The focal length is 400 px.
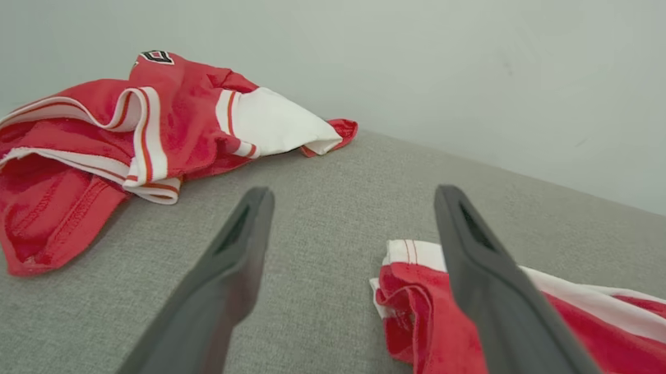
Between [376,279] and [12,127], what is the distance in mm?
242

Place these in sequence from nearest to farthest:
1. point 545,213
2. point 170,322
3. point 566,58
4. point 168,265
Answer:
1. point 170,322
2. point 168,265
3. point 545,213
4. point 566,58

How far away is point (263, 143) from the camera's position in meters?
0.306

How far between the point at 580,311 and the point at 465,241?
0.627 ft

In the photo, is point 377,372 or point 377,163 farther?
point 377,163

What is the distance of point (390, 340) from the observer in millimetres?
217

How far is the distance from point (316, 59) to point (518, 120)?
1.041 feet

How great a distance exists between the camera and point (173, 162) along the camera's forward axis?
0.828ft

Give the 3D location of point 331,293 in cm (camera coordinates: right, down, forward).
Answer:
(-0.1, 5.9, 23.7)

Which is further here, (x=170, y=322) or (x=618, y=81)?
(x=618, y=81)

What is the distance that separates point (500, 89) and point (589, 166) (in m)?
0.197

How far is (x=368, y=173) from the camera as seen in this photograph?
1.142ft

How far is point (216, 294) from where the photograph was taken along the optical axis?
0.079 m

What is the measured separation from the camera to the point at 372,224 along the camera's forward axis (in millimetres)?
291

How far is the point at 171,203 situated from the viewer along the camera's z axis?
26.6 centimetres

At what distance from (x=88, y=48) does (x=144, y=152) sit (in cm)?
52.7

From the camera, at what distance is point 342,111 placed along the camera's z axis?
63.6cm

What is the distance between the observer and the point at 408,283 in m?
0.214

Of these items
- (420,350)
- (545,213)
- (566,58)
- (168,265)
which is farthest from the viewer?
(566,58)

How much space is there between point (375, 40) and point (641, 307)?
445 mm

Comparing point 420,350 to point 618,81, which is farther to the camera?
point 618,81

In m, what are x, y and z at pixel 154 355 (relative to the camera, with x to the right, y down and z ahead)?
(-0.028, 0.027, 0.068)

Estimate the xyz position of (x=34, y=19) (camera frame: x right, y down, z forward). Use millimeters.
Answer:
(-487, -271, 630)
